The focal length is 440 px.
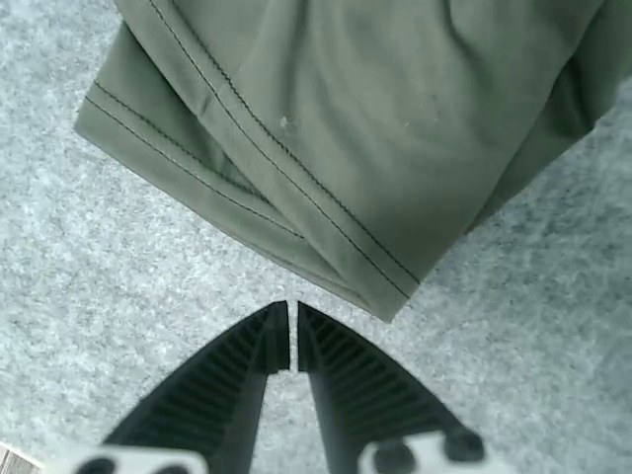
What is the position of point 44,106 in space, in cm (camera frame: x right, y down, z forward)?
(-10.7, -5.2, 17.6)

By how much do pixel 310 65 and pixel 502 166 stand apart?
0.243 feet

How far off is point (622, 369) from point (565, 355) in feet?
0.071

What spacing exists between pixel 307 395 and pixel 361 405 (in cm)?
9.8

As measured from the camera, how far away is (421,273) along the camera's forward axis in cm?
16.2

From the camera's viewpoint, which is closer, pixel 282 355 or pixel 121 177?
pixel 282 355

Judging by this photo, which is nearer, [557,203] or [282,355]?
[282,355]

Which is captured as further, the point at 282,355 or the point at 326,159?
the point at 326,159

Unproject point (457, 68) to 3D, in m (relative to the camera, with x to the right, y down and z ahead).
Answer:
(0.047, -0.056, 0.147)

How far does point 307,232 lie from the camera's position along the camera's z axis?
0.166m

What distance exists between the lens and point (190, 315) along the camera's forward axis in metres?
0.185

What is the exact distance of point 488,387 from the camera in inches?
6.80

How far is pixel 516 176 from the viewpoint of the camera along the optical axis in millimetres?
154

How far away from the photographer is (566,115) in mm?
148

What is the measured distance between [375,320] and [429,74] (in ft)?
0.300

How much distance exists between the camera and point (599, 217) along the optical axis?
0.157m

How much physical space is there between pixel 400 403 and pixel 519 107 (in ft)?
0.353

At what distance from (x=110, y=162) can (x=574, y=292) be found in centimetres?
18.3

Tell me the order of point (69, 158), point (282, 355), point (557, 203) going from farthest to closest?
point (69, 158) → point (557, 203) → point (282, 355)

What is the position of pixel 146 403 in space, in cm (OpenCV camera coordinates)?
(-3.3, 3.3, 8.8)

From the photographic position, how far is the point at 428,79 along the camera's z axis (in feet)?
0.489

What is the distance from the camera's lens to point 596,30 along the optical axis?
132 mm

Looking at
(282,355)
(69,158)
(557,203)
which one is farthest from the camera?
(69,158)
